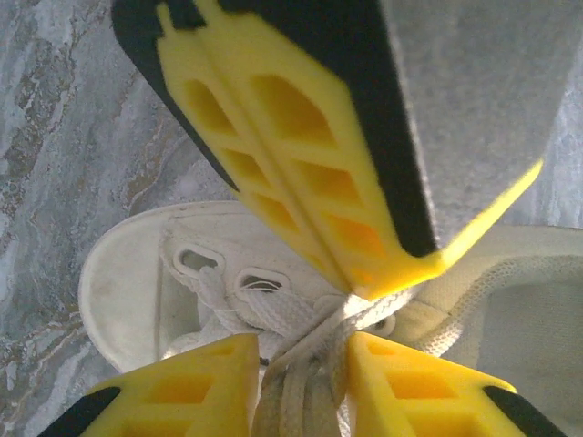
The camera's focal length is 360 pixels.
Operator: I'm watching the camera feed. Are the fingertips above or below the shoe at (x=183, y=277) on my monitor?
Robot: below
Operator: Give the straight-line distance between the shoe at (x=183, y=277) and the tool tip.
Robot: about 2.5 in
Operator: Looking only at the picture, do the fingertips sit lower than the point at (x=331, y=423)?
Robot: no
